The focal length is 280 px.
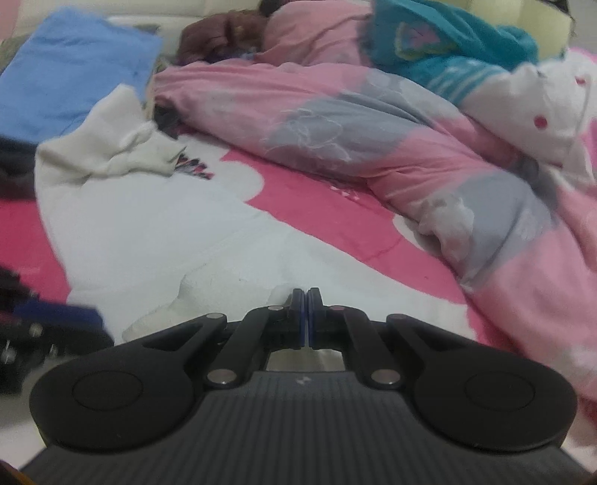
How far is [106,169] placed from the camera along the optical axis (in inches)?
9.54

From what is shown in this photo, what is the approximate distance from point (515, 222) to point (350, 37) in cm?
51.7

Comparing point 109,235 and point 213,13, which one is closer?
point 109,235

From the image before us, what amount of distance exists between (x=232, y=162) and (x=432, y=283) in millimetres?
286

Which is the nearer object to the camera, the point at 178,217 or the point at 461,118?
the point at 178,217

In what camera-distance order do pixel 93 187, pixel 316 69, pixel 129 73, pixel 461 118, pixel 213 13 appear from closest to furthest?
pixel 93 187
pixel 129 73
pixel 461 118
pixel 316 69
pixel 213 13

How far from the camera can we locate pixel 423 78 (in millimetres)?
427

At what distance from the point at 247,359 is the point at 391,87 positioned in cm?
46.5

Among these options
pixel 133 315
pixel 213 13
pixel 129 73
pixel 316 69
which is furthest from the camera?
pixel 213 13

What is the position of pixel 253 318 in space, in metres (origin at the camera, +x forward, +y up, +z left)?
(0.095, -0.031, 0.018)

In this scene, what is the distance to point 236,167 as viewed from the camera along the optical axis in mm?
349

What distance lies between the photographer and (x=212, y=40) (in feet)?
1.868

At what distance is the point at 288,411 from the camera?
4.4 centimetres

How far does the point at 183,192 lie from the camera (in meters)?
0.273

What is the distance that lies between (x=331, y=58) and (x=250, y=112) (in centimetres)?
31.3

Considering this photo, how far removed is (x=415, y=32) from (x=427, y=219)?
0.378 m

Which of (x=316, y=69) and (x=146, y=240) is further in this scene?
(x=316, y=69)

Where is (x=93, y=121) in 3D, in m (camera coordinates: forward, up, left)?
(0.222, 0.120, 0.229)

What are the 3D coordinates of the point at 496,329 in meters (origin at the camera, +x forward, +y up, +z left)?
(0.216, -0.098, -0.194)

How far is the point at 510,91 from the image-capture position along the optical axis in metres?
0.295

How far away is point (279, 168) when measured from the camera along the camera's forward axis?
37.1 centimetres

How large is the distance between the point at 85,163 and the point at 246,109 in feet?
0.731

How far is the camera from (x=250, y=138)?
1.174 feet
